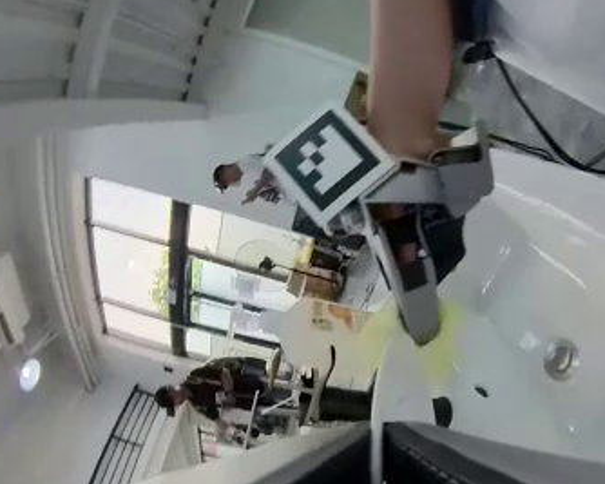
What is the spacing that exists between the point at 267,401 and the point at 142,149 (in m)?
3.570

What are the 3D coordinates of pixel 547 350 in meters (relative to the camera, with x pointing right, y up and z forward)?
(0.235, -0.101, 0.182)

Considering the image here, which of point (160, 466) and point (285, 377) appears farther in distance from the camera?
point (160, 466)

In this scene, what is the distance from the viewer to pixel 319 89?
3.204m

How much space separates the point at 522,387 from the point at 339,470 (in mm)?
260

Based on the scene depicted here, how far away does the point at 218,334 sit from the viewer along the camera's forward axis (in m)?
5.070

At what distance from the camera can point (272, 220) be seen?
3.613 m

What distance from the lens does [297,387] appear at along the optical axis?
157.1 centimetres

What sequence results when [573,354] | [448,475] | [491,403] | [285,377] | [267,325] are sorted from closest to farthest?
1. [448,475]
2. [573,354]
3. [491,403]
4. [267,325]
5. [285,377]

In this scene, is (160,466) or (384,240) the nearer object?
(384,240)

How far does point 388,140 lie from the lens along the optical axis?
206 mm

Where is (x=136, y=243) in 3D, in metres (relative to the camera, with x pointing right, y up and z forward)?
(-2.746, 0.035, 4.465)

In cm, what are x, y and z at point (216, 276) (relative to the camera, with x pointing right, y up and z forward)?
(-143.5, -54.4, 461.0)

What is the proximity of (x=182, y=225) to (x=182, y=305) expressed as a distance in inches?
59.26

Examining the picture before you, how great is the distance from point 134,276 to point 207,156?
2.612 m

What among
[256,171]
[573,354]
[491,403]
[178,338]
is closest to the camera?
[573,354]

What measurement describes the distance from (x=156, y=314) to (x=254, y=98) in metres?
4.061

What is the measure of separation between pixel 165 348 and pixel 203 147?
13.210 feet

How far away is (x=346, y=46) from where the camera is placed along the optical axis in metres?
2.950

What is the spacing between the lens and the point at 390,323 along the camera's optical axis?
0.683ft

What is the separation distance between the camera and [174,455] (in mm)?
4429

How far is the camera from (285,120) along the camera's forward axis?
338.4 centimetres
